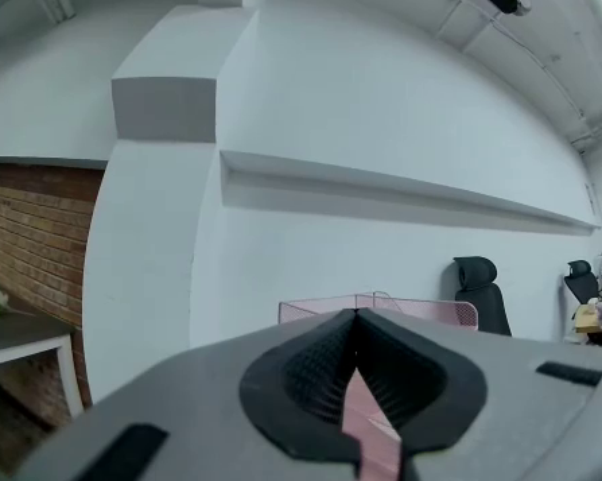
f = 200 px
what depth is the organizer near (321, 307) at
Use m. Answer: 0.472
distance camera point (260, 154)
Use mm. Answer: 682
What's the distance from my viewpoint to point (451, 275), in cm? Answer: 87.3
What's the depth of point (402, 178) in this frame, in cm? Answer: 75.3
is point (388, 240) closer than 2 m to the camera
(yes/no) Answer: yes
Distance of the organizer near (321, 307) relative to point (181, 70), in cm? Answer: 80.6
